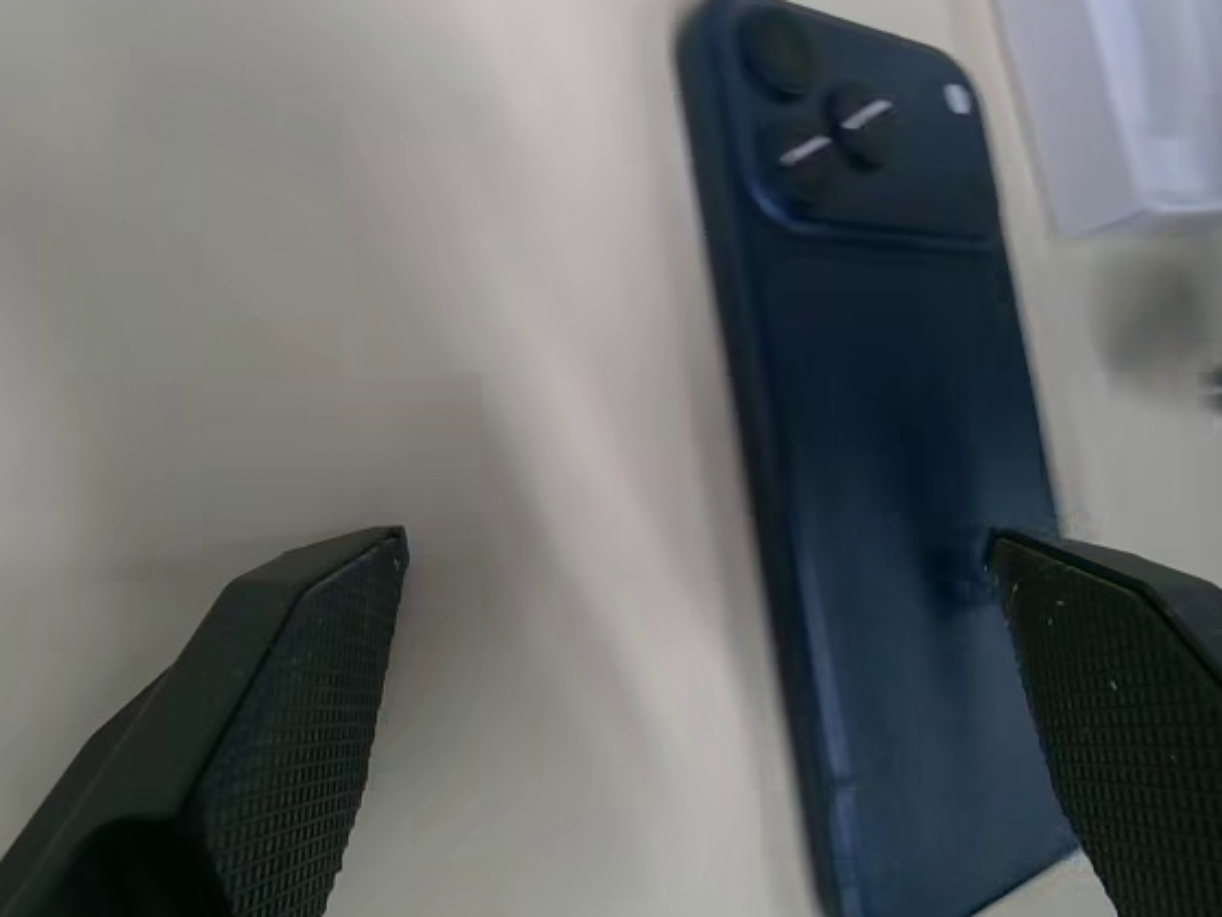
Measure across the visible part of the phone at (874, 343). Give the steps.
True size ≈ 15.7 cm
Edge pixels: (819, 14), (972, 914)
Size in the image = sqrt((972 - 819)^2 + (914 - 14)^2) = 913 px
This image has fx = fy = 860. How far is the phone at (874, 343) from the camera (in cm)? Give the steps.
Depth = focal length * true size / size in the image = 860 * 15.7 / 913 = 14.8 cm
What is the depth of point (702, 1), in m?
0.14
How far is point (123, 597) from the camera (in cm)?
8.8
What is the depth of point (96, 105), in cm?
9.1
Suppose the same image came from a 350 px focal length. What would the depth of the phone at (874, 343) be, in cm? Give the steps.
Depth = focal length * true size / size in the image = 350 * 15.7 / 913 = 6.0 cm
